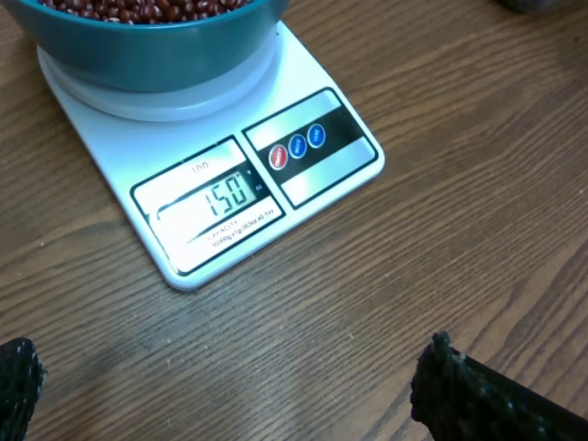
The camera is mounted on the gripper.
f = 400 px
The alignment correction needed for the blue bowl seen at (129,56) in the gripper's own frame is 4 centimeters left and 6 centimeters up.
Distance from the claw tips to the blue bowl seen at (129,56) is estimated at 13 centimeters.
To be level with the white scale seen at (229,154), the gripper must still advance 15 centimeters.
